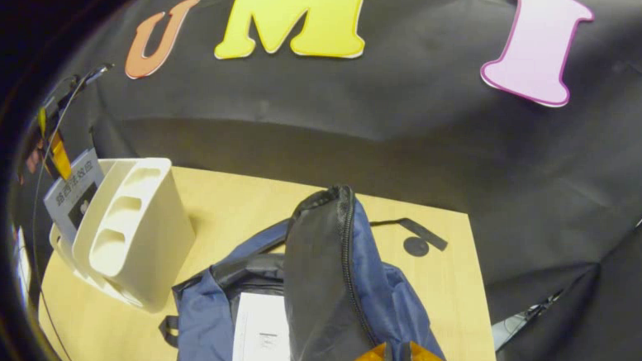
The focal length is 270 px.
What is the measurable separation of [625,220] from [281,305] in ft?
2.64

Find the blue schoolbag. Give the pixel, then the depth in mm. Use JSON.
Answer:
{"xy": [202, 341], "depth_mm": 316}

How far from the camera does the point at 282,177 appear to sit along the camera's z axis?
72.3 centimetres

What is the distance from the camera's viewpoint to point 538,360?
50.1 cm

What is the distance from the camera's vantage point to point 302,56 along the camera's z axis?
512 mm

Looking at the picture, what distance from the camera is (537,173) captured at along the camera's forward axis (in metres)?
0.44

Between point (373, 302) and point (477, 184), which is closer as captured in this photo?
point (373, 302)

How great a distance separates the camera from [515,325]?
867 millimetres

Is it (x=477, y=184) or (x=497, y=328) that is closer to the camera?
(x=477, y=184)

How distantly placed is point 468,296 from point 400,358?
0.42m

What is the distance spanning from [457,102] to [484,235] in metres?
0.40

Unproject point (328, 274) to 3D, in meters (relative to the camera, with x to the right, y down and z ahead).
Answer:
(0.003, 0.067, 0.165)

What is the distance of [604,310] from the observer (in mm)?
329

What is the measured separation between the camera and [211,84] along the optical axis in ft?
2.03

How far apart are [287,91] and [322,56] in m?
0.11

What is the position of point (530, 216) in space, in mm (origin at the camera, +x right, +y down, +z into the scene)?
(485, 68, 500)

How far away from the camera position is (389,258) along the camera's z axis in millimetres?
498

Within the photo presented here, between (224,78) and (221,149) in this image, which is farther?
(221,149)
